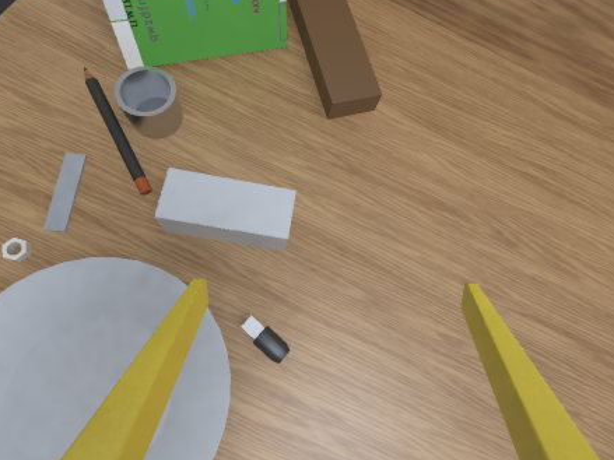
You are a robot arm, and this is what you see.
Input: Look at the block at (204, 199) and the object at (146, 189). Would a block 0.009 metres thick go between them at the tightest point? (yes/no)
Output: yes
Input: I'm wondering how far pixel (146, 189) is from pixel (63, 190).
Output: 0.066 metres
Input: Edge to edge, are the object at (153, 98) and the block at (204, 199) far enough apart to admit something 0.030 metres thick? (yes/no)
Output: yes
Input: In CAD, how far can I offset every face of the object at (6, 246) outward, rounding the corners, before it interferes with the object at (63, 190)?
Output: 0.013 metres
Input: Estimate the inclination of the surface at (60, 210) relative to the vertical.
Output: 89 degrees
